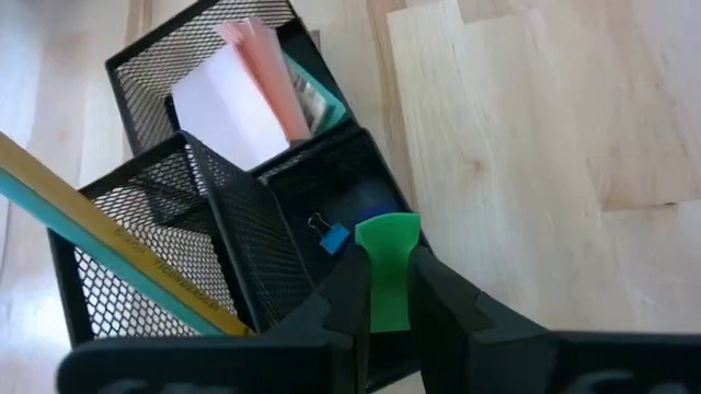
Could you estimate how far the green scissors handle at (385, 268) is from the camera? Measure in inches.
4.0 in.

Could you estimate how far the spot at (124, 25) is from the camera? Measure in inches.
10.3 in.

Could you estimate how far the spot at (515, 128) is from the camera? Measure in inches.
7.6 in.

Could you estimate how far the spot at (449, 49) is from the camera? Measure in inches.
8.3 in.

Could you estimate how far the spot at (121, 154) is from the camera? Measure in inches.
9.3 in.

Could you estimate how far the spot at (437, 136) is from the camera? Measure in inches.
7.9 in.

